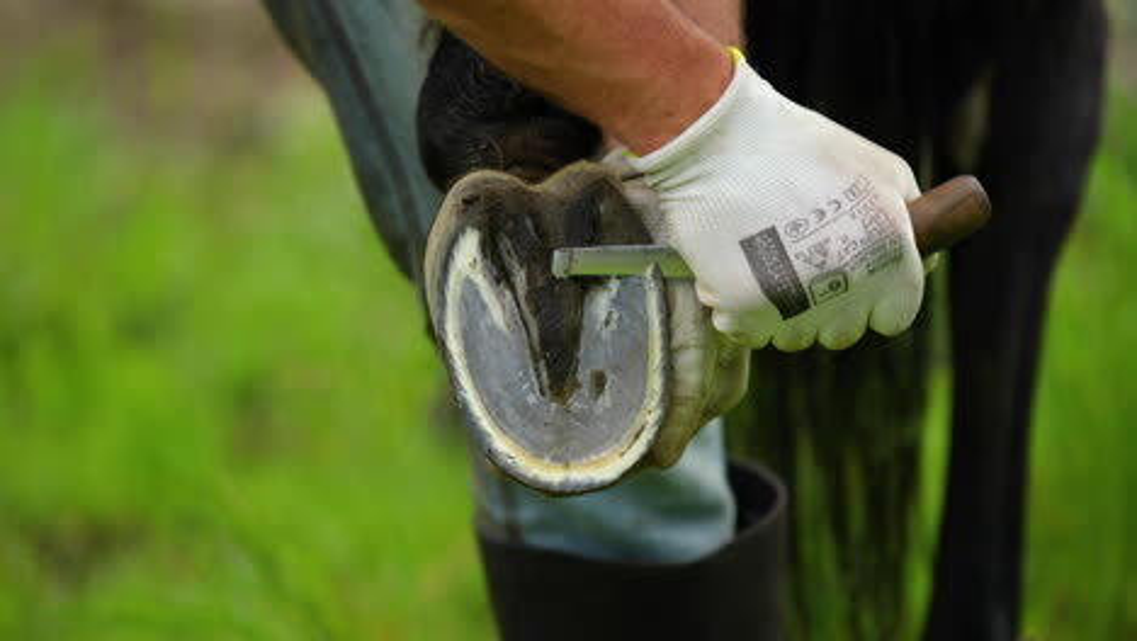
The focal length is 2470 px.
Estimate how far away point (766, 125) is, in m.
1.23
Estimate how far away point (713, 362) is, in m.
1.27
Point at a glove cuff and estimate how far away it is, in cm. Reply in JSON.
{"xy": [705, 125], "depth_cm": 121.6}
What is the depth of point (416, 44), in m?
1.36
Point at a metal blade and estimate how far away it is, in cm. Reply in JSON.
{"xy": [618, 261], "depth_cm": 125.8}
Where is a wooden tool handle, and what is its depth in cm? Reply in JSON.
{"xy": [948, 214], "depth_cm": 123.0}
